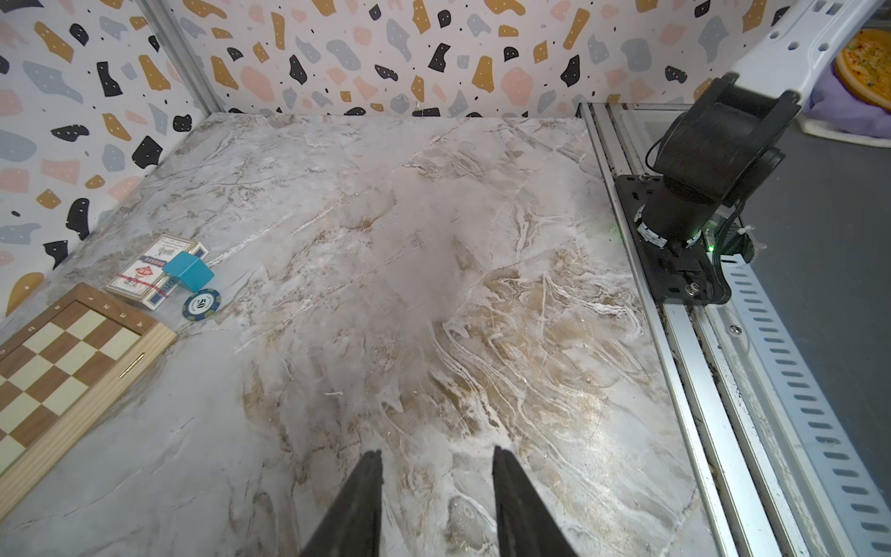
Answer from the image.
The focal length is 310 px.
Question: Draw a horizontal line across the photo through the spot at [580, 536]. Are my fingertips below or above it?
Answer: above

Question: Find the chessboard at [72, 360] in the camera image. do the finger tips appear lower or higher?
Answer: lower

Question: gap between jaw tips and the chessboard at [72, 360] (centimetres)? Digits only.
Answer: 38.7

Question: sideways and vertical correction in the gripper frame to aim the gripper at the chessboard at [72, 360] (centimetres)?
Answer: left 33.7, down 9.5

